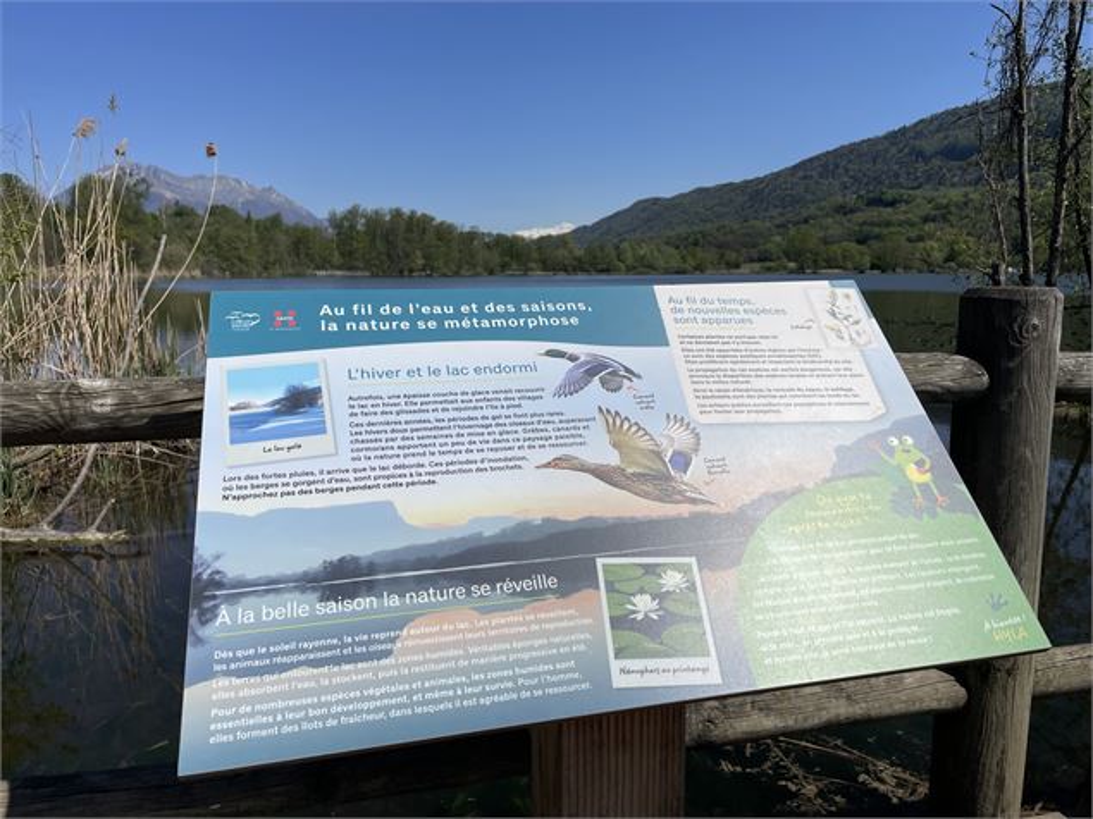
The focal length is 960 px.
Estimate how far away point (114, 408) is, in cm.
111.2
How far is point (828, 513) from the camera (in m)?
1.042
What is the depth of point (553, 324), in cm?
111.0
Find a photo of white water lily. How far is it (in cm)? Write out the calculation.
Pixel: (654, 609)
Endpoints: (606, 561), (699, 656)
Size in the image = √((699 - 606)² + (656 - 561)²) = 133 px
Actual size ≈ 12.8 cm
Distance = focal length × actual size / size in the image = 960 × 12.8 / 133 = 92.4 cm
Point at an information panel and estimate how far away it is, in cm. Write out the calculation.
Pixel: (558, 510)
Endpoints: (200, 530), (964, 489)
Size in the image = √((964 - 200)² + (530 - 489)²) = 765 px
Actual size ≈ 77.5 cm
Distance = focal length × actual size / size in the image = 960 × 77.5 / 765 = 97.3 cm
